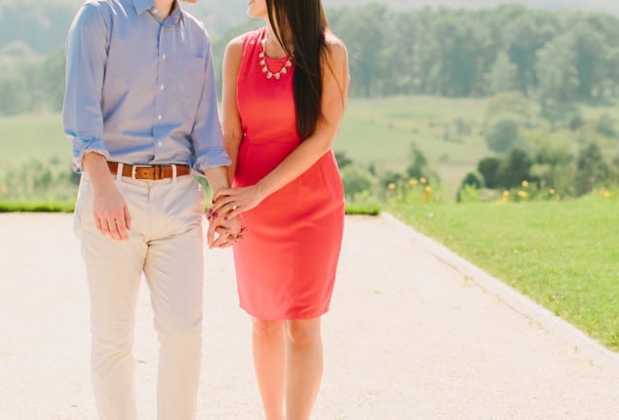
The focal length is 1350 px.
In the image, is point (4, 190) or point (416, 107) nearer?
point (4, 190)

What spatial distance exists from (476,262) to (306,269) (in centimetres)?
666

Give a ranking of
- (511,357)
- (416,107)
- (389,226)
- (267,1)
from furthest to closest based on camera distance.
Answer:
1. (416,107)
2. (389,226)
3. (511,357)
4. (267,1)

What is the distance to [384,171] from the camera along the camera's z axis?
36286 mm

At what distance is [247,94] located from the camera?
16.9ft

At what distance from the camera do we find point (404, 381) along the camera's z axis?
7.42m

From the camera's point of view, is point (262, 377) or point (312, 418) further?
point (312, 418)

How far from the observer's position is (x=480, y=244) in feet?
41.5

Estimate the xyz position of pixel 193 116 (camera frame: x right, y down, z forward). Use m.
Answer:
(-0.43, -0.35, 5.09)

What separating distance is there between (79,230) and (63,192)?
88.8 ft

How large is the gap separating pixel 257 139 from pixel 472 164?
6528 centimetres

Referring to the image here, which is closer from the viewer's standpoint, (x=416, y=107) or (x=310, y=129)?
(x=310, y=129)

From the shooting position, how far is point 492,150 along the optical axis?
71.6 metres

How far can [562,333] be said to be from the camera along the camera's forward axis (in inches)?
336

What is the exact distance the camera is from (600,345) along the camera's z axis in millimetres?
8055

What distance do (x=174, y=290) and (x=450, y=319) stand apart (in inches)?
175

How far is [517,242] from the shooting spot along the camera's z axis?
12.6 m

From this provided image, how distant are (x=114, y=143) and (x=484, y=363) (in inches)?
137

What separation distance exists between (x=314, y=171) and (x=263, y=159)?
0.64 ft

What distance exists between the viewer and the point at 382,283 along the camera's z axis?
10.8m

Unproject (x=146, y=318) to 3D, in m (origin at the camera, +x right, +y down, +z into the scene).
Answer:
(-1.10, 0.73, 9.40)

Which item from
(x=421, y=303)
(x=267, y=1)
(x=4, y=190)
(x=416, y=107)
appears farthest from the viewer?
(x=416, y=107)

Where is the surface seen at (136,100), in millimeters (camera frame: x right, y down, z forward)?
(-624, -398, 4999)
